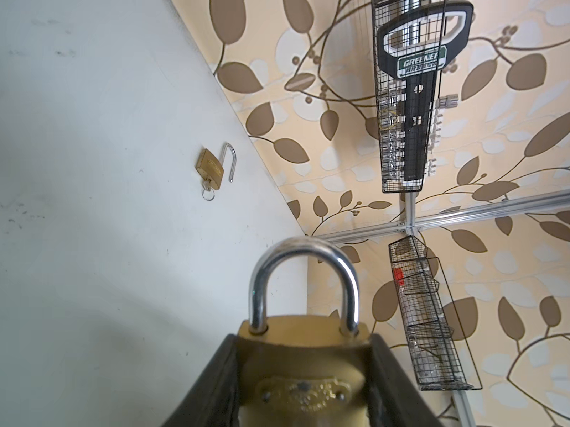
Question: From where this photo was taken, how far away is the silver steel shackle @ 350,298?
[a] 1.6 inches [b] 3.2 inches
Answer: [b] 3.2 inches

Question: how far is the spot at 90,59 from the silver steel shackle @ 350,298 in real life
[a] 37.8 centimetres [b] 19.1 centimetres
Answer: [a] 37.8 centimetres

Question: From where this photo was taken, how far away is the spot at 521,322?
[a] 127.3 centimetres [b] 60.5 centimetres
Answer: [b] 60.5 centimetres

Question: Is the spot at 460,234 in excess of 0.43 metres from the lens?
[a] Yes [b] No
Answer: [a] Yes

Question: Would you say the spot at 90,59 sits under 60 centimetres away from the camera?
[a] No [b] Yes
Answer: [b] Yes

